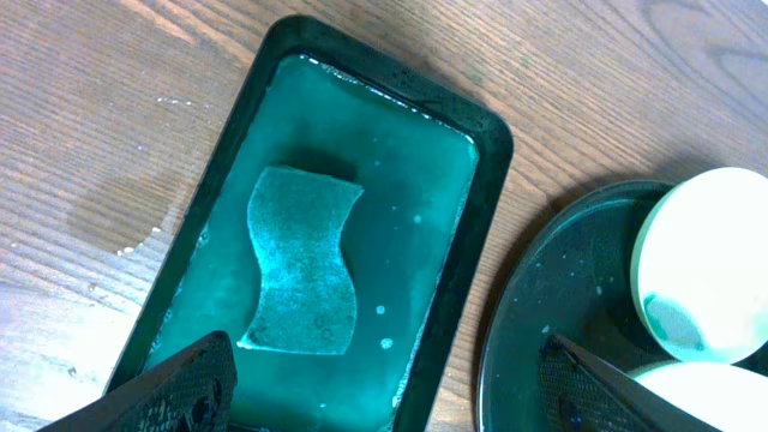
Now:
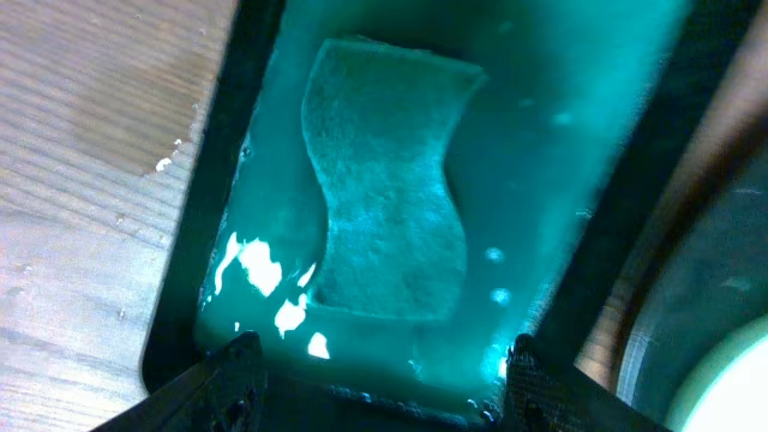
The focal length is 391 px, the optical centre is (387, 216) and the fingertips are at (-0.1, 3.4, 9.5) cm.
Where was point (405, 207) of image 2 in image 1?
[315, 271]
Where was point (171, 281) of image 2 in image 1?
[137, 332]
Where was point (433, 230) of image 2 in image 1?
[334, 288]
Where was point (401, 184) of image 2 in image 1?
[313, 255]
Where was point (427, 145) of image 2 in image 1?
[330, 231]
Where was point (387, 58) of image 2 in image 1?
[304, 178]
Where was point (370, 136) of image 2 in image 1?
[293, 223]
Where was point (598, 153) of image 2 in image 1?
[441, 240]
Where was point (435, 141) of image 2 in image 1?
[334, 228]
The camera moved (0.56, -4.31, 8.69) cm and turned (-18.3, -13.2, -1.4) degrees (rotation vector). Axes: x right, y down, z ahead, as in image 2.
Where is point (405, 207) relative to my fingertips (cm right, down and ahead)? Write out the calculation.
Match in image 1: (315, 271)
Lens distortion: small
Corrected for the turn = (315, 271) rotated by (18.3, 13.2, 1.4) degrees = (407, 144)
Disparity in y = 144 − 207 = -63 px
Pixels from centre = 144 − 216 = -72 px
Depth = (focal length × move down − pixels from centre × move ahead) / disparity = (391 × (-4.31) − (-72) × 8.69) / (-63) = (-1685.21 − (-625.68)) / (-63) = -1059.53 / (-63) = 16.8 cm
Right of the camera = (x − centre x) × depth / focal length = (405 − 387) × 16.8 / 391 = 0.8 cm
Down from the camera = (y − centre y) × depth / focal length = (207 − 216) × 16.8 / 391 = -0.4 cm
From the fingertips = (right, down, depth) − fingertips = (0.8, -0.4, 16.8) − (-0.1, 3.4, 9.5) = (0.9, -3.8, 7.3) cm
Would closing now pinch that exact spot? no
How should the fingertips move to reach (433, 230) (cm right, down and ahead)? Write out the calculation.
Match in image 1: (334, 288)
Lens distortion: small
Corrected for the turn = (334, 288) rotated by (18.3, 13.2, 1.4) degrees = (425, 161)
Disparity in y = 161 − 230 = -69 px
Pixels from centre = 161 − 216 = -55 px
Depth = (focal length × move down − pixels from centre × move ahead) / disparity = (391 × (-4.31) − (-55) × 8.69) / (-69) = (-1685.21 − (-477.95)) / (-69) = -1207.26 / (-69) = 17.5 cm
Right of the camera = (x − centre x) × depth / focal length = (433 − 387) × 17.5 / 391 = 2.1 cm
Down from the camera = (y − centre y) × depth / focal length = (230 − 216) × 17.5 / 391 = 0.6 cm
From the fingertips = (right, down, depth) − fingertips = (2.1, 0.6, 17.5) − (-0.1, 3.4, 9.5) = (2.2, -2.8, 8.0) cm
Would closing now pinch that exact spot? no
